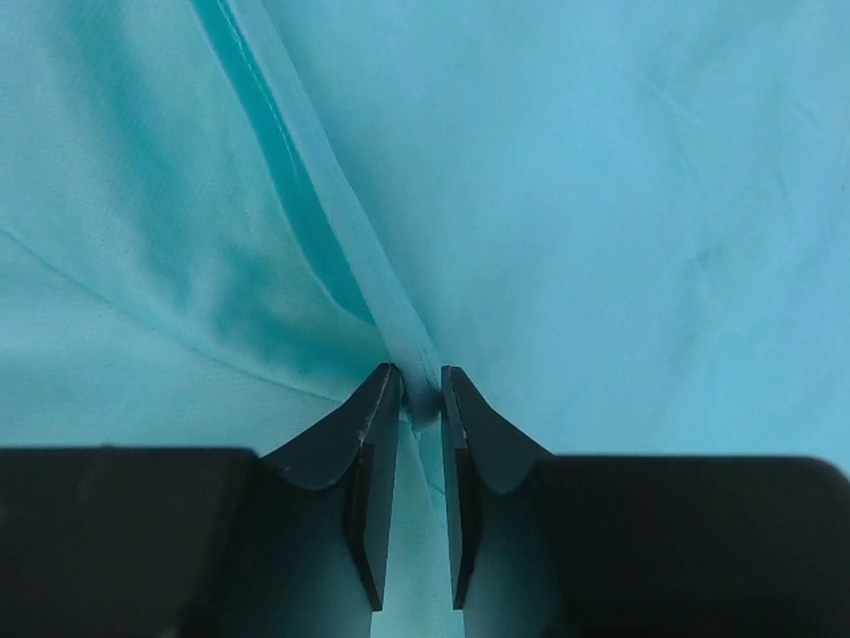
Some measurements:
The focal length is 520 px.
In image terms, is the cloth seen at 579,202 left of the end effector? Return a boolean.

false

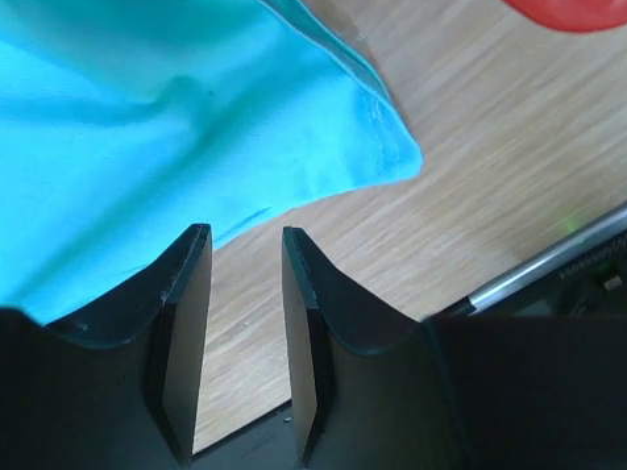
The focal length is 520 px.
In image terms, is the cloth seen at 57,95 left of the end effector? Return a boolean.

true

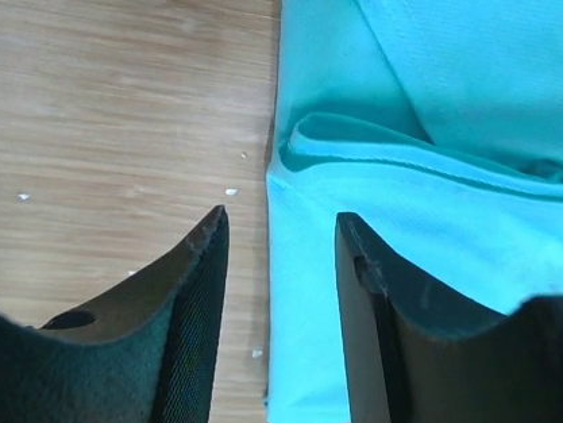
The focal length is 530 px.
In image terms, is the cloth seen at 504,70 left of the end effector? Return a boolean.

false

